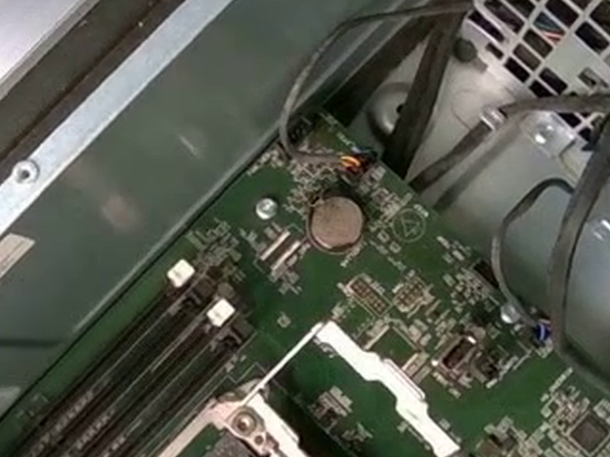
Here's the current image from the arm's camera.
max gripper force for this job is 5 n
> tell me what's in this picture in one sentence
it's the inside of a computer, with a green circuit board, some dark cables and a grey metal chassis around it.
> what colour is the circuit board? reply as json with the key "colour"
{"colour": "green"}
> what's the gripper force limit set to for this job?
the gripper force limit is 5 n.
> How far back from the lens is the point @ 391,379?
11.1 inches
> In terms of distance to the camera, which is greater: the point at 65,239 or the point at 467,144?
The point at 467,144
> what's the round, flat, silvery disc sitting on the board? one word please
battery
